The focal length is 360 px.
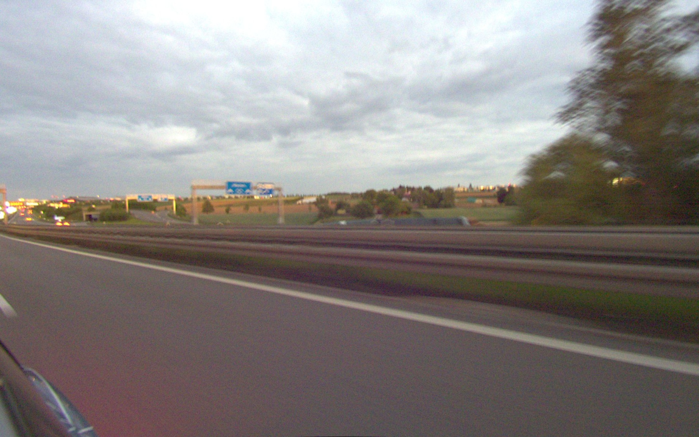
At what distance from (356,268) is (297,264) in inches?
84.4

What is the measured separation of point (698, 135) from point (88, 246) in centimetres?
6372

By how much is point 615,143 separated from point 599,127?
4.39 meters

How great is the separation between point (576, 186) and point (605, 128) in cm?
1387

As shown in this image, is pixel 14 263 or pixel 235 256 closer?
pixel 235 256

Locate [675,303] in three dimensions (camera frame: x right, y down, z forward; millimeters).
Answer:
(4599, 1166, 5034)

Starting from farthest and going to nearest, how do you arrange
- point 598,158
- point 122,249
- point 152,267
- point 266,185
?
point 266,185, point 598,158, point 122,249, point 152,267

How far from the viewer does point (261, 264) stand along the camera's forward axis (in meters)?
10.8

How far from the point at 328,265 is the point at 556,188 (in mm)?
44423

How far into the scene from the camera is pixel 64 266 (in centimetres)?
1320

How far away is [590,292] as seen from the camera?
16.9 ft

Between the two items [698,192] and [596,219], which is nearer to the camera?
[596,219]

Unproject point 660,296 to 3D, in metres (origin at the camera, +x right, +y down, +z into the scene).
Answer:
(4.47, 1.09, 5.14)

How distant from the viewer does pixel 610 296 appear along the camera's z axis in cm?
571

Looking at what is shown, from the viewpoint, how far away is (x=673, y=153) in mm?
37967

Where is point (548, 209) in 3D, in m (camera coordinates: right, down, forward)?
(21.96, -0.82, 39.05)

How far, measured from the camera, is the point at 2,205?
7650cm

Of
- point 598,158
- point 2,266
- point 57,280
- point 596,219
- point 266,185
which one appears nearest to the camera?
point 57,280

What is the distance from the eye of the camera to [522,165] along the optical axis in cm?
4797

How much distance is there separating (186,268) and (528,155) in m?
49.2

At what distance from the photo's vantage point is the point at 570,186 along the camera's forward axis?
129 ft

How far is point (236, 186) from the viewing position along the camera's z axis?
6607cm

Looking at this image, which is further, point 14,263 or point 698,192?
point 698,192
